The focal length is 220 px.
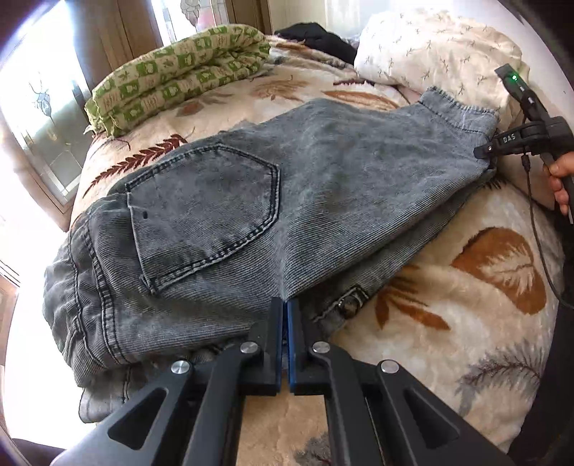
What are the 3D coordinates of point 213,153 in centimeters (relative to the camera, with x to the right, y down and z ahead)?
(-6.1, -8.1, 17.4)

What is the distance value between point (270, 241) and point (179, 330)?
0.253 feet

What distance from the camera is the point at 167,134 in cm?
29.4

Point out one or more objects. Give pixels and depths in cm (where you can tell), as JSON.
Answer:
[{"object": "folded green checked quilt", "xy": [172, 75], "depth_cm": 32.5}, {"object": "cream pillow", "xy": [430, 46]}]

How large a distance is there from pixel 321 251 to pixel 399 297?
0.232 feet

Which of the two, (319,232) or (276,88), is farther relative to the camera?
(276,88)

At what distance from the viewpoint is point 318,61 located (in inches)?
17.05

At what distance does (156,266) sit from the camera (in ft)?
0.388

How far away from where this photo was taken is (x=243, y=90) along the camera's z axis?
0.380 metres

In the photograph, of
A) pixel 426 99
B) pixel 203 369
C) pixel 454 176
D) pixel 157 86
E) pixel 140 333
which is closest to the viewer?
pixel 203 369

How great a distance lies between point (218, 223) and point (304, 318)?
8.6cm

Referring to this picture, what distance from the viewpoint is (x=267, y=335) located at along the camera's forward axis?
0.279ft

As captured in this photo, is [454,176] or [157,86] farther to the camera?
[157,86]

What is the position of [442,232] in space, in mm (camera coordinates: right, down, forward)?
(146, -13, 164)

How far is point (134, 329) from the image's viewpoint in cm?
10.1

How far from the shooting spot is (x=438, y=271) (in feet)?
0.463

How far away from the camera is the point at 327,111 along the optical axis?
0.215 meters

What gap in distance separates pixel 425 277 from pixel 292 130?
18.6cm
